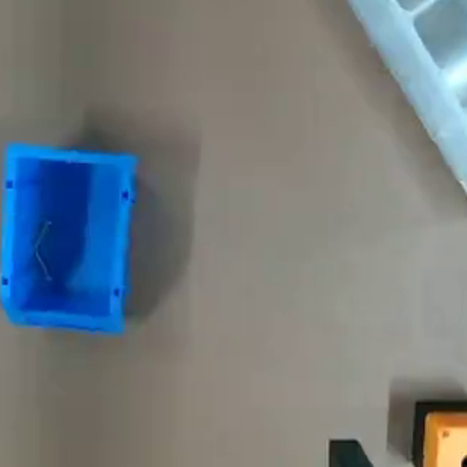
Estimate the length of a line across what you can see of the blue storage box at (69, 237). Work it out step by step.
Physical size ≈ 11.2 cm
Edges: (2, 233), (127, 242)
Size in the image = √((127 - 2)² + (242 - 233)²) = 125 px
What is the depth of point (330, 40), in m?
0.570
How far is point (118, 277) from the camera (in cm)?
54.2
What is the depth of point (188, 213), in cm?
59.7
